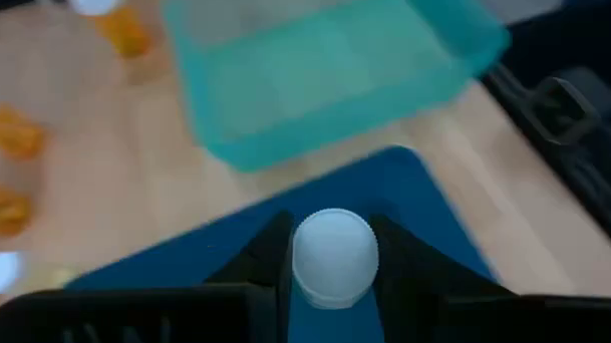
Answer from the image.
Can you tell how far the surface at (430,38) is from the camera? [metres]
about 0.340 metres
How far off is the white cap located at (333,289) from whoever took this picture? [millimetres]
about 82 millimetres
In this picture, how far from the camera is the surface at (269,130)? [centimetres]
about 23.4 centimetres
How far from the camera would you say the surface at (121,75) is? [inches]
about 14.4 inches
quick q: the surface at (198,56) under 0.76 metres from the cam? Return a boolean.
true
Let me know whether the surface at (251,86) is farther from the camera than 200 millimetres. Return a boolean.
true
